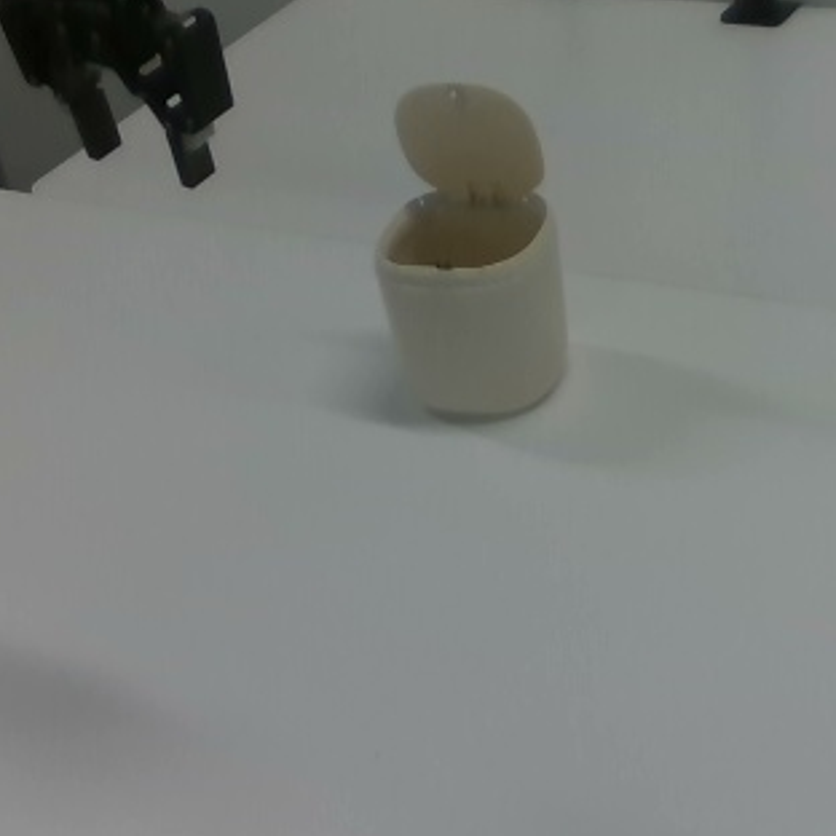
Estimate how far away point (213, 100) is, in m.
0.853
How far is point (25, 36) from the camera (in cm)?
88.8
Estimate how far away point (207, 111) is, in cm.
84.9
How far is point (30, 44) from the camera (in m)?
0.892
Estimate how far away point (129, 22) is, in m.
0.828
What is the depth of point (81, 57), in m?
0.870
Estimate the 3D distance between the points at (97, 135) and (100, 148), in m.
0.008
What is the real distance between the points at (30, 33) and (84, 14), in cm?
6.1
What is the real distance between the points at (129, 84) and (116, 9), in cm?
4.1
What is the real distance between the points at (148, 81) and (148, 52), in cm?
1.6
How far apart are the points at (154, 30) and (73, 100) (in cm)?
10.1
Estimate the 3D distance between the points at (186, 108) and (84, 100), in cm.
9.7
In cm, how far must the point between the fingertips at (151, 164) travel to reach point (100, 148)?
3.5
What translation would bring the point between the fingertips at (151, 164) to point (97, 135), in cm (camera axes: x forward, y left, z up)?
0.7, 3.2, 1.8
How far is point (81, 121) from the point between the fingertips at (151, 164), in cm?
4.5
